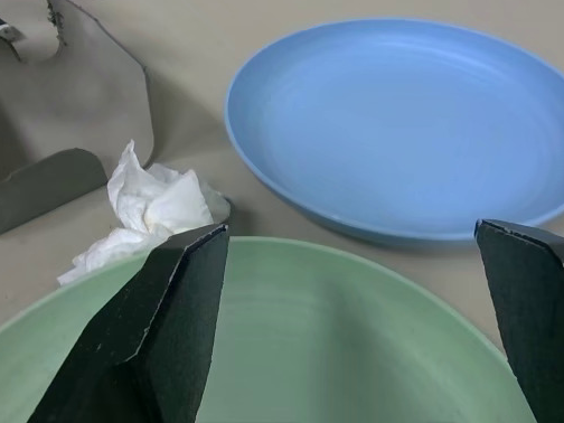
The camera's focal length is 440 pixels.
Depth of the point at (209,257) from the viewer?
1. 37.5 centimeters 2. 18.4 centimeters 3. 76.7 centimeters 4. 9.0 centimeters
4. 9.0 centimeters
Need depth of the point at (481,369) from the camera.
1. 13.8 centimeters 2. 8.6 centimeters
1. 13.8 centimeters
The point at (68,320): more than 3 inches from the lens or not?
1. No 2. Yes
2. Yes
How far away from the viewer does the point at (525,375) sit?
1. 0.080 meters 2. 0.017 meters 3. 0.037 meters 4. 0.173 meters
1. 0.080 meters
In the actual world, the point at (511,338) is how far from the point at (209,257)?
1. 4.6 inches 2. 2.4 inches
2. 2.4 inches
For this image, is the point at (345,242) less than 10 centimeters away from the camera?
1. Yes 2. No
2. No
